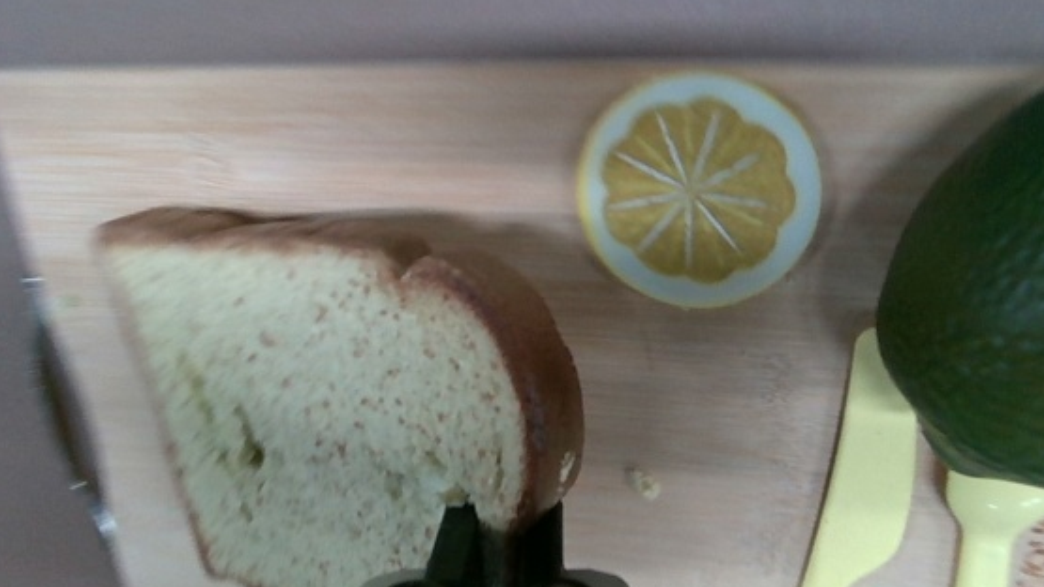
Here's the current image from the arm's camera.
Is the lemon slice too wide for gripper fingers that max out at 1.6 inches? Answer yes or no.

Yes.

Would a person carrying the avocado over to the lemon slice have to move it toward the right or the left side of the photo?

Left.

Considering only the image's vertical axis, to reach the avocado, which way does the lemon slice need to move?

Down.

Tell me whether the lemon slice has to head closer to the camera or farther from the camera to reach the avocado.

Closer.

